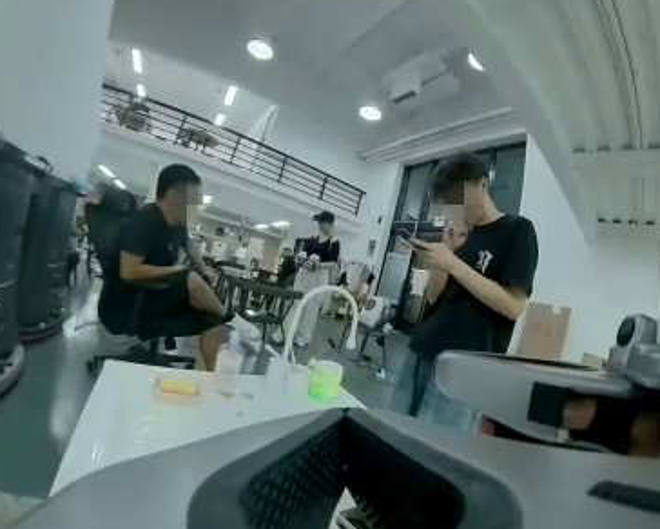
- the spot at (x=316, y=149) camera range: 699 centimetres
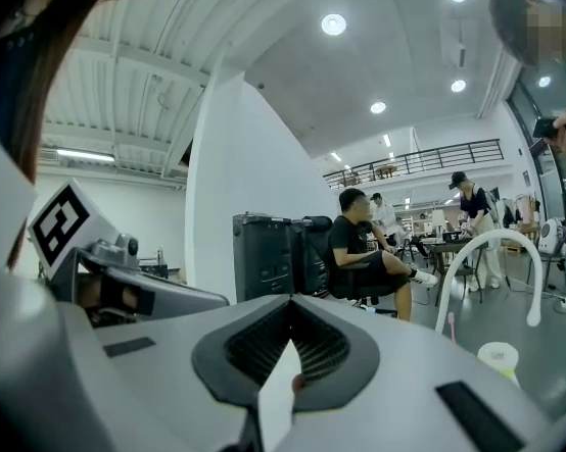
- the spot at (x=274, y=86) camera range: 408 centimetres
